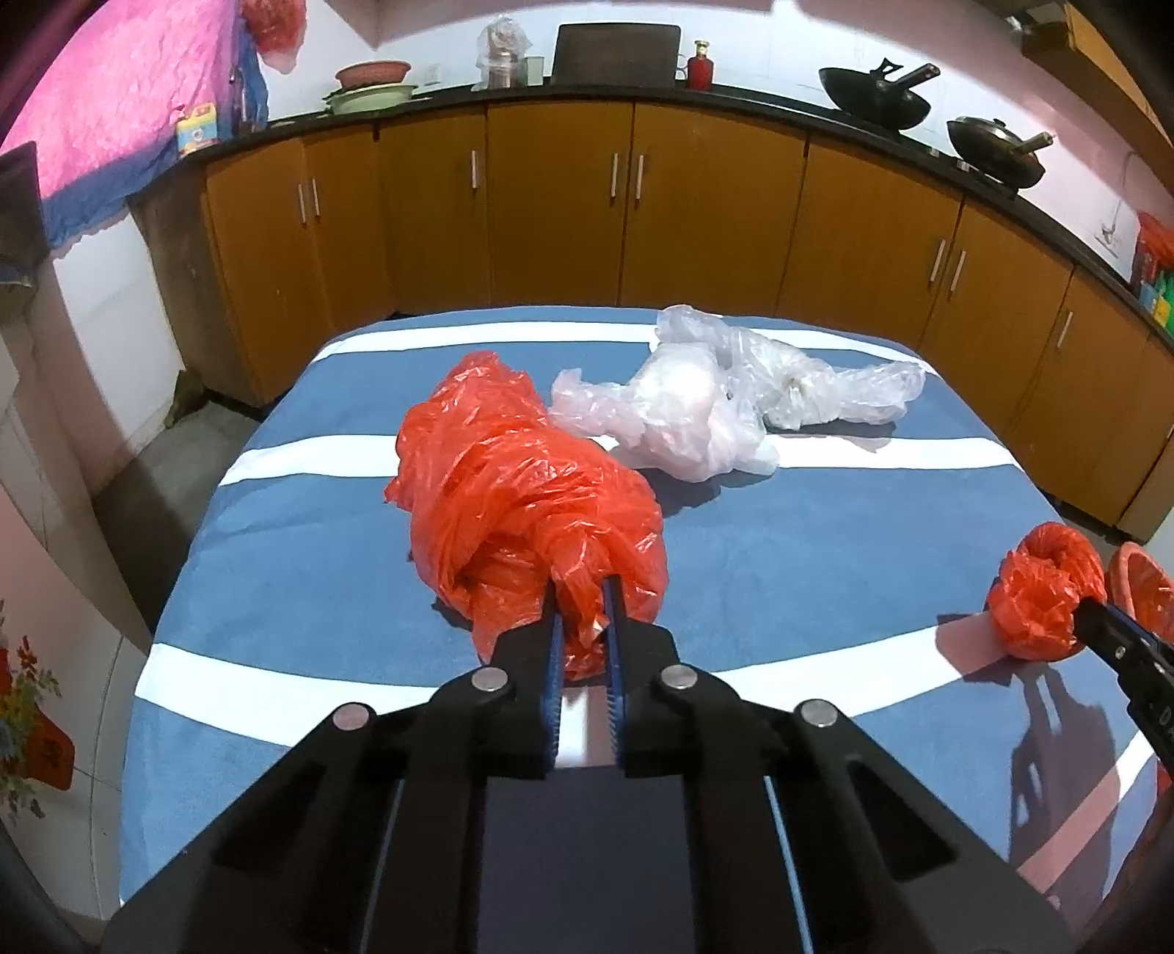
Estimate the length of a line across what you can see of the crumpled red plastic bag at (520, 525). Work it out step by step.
Real size ≈ 6.8 cm
Edges: (441, 602), (602, 448)
Apparent size = √((602 - 441)² + (602 - 448)²) = 223 px
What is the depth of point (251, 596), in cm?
14.8
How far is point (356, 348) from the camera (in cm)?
29.8
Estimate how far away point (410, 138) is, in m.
0.925
